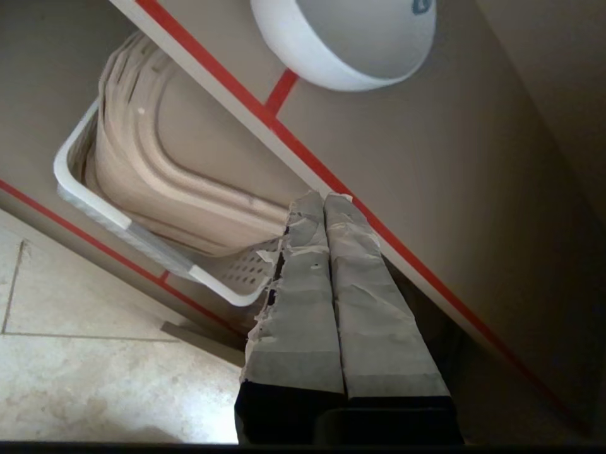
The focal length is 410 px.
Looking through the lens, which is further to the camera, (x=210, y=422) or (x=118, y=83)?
(x=210, y=422)

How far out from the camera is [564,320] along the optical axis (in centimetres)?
49.2

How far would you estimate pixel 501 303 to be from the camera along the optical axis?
40.3cm

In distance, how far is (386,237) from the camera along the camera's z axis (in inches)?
12.18

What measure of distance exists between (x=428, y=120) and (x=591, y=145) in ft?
0.88

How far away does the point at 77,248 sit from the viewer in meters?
0.53

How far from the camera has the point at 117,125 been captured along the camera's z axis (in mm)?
297

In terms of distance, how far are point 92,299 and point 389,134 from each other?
1.777 ft

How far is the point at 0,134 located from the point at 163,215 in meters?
0.28

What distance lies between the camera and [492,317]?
394 mm

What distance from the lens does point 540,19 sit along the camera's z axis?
0.39m

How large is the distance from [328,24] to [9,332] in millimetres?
599

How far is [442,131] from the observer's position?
350 millimetres

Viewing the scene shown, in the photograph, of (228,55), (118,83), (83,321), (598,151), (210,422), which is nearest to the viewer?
(228,55)

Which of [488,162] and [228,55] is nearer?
[228,55]

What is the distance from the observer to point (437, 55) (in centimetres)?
35.0

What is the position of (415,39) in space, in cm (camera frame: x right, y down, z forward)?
(6.6, -11.0, 24.3)

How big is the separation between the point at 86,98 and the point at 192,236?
28.0 centimetres

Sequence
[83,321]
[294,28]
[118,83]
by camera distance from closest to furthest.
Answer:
[294,28]
[118,83]
[83,321]

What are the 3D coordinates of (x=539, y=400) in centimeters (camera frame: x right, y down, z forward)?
(27.1, 20.0, 47.2)

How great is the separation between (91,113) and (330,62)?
28.0cm

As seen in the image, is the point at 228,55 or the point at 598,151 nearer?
the point at 228,55

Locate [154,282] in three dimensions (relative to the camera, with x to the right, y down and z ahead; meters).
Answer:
(-0.224, 0.085, 0.608)
